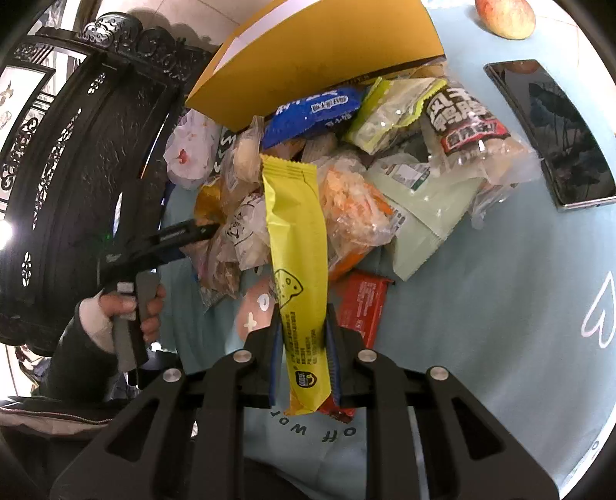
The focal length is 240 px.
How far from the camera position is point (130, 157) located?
1.257ft

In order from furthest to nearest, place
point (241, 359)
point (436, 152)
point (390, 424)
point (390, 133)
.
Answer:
1. point (390, 133)
2. point (436, 152)
3. point (241, 359)
4. point (390, 424)

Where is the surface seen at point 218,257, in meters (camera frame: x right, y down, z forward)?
(-0.096, 0.006, 0.251)

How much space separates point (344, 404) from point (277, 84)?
30.0 cm

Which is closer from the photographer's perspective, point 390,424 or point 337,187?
point 390,424

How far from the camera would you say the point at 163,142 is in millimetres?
428

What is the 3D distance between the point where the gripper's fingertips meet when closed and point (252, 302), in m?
0.141

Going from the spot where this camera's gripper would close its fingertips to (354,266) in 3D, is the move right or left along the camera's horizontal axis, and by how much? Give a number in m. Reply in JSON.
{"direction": "right", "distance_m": 0.037}

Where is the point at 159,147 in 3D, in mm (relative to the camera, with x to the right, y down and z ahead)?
(-330, -238, 425)

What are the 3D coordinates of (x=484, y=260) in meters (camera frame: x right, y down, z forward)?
(0.118, 0.006, 0.125)

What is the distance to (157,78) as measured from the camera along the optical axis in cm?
38.7

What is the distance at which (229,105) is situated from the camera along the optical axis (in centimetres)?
26.9

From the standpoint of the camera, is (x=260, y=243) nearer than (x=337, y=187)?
No

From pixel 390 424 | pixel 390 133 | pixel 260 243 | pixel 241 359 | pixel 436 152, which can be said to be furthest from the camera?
pixel 260 243

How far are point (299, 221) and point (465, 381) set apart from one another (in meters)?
0.147

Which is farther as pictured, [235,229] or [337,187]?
[235,229]

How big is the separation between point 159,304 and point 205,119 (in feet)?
1.171

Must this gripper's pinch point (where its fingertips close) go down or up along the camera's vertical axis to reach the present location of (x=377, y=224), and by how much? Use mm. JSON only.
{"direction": "up", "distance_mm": 51}

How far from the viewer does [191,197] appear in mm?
426

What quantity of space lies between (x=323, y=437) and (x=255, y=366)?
0.495 feet

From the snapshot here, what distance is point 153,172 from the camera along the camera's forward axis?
41.6 cm

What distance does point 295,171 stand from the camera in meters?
0.101

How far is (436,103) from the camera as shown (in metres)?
0.108

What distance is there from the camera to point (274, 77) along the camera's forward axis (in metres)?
0.217

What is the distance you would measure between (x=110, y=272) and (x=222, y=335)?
6.27 inches

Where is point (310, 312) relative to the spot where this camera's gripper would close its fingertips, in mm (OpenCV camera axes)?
(1, -10, -27)

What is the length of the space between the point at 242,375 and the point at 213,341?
0.834 feet
